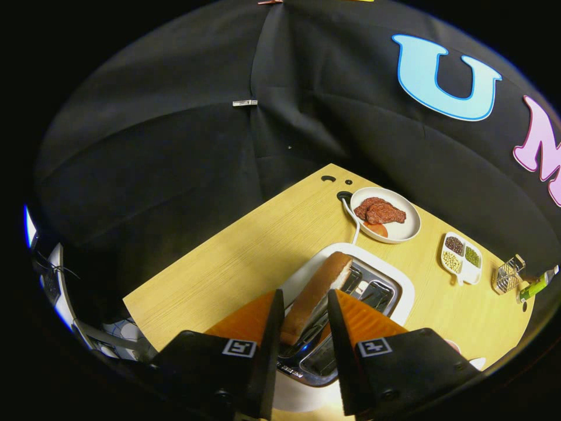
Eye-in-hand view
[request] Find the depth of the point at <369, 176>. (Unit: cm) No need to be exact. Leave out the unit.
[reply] 62
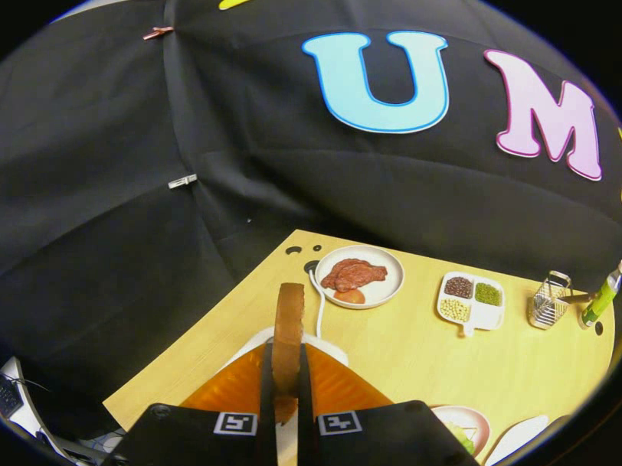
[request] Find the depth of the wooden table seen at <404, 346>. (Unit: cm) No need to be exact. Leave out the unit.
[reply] 39
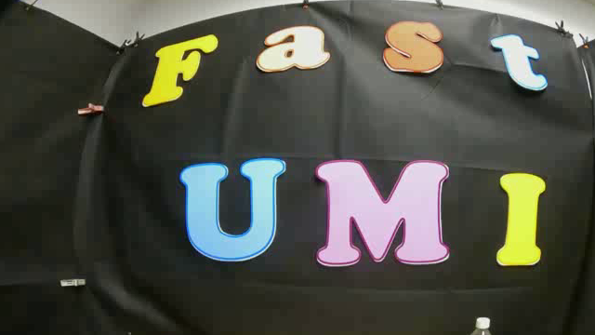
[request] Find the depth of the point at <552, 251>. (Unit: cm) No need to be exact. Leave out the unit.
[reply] 65
